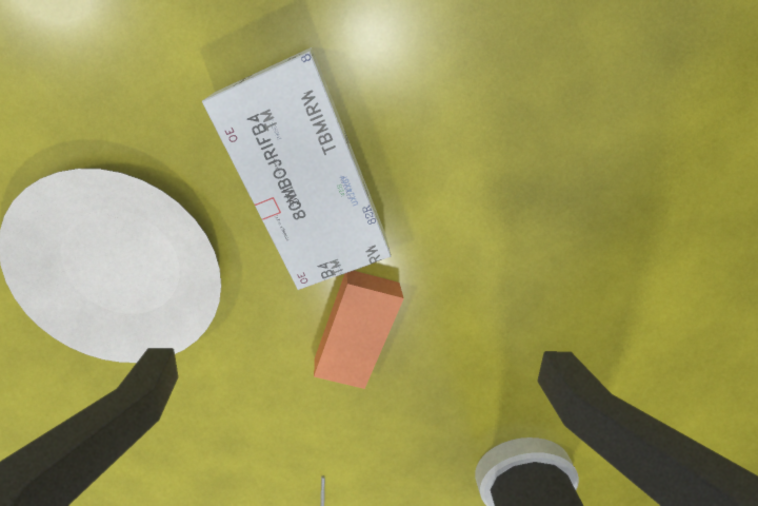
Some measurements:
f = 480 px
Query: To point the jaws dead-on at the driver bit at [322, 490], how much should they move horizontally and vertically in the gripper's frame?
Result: The lateral and vertical move bringing the gripper in line with the driver bit at [322, 490] is 1.0 cm to the left and 33.0 cm down.
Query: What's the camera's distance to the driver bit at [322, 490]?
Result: The estimated depth of the driver bit at [322, 490] from the camera is 47.8 cm.
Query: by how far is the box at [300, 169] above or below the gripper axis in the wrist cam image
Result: From the hand camera's perspective, the box at [300, 169] is offset from the gripper centerline by 1.0 cm up.
